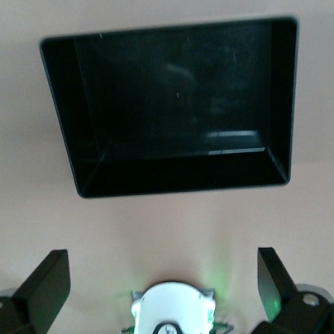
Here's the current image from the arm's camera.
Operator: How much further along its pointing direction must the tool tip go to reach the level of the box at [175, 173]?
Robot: 14 in
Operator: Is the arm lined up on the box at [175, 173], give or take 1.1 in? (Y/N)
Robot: N
